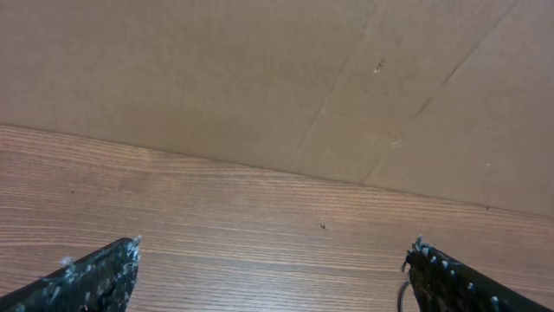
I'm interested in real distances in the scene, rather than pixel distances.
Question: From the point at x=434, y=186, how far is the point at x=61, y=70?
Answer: About 63.3 centimeters.

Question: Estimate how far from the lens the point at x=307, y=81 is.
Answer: About 37.1 centimeters.

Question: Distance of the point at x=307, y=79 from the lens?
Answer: About 36.8 centimeters.

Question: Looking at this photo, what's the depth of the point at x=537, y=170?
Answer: About 50.8 centimeters.

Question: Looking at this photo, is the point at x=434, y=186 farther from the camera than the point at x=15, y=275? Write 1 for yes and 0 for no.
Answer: 1

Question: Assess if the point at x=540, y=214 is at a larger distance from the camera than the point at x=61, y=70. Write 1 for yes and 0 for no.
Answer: 1

